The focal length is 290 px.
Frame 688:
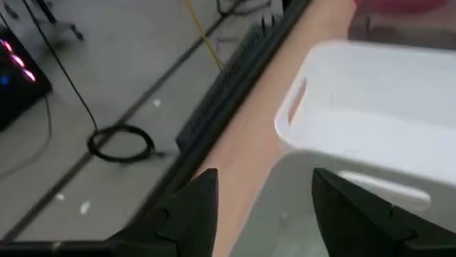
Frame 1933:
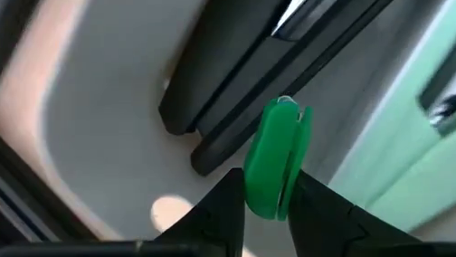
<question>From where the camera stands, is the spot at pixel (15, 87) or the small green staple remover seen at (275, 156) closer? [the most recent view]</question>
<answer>The small green staple remover seen at (275, 156)</answer>
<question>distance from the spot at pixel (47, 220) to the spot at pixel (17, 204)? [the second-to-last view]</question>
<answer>24 cm</answer>
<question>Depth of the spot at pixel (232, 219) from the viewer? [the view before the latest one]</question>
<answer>26 cm</answer>
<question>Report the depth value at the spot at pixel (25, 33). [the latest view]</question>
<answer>18 cm</answer>
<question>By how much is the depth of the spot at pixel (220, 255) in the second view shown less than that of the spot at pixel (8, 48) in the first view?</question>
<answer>188 cm</answer>
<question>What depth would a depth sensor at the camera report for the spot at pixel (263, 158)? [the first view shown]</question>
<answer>30 cm</answer>
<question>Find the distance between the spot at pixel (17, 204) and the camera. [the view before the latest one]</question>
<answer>148 cm</answer>
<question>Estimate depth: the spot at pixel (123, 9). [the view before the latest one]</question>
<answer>303 cm</answer>
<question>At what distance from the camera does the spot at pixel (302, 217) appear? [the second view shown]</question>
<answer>8 cm</answer>
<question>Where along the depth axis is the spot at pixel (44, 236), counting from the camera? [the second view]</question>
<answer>20 cm</answer>
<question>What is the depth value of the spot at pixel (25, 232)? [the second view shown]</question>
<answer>21 cm</answer>
